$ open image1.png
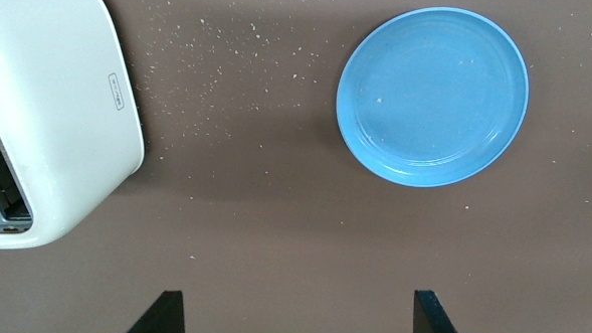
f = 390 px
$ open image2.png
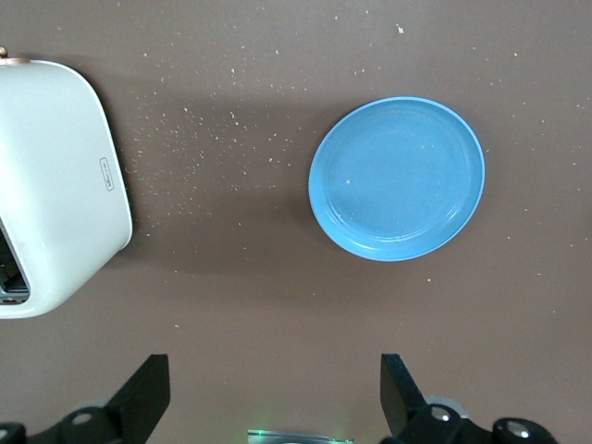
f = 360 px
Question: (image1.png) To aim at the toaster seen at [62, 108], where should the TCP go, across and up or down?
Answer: Left by 209mm / up by 84mm.

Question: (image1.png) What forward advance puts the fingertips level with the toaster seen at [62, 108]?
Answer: 164mm.

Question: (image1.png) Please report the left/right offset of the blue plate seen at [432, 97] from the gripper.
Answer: Right by 127mm.

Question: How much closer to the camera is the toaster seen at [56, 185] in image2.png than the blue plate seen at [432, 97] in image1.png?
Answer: 101mm.

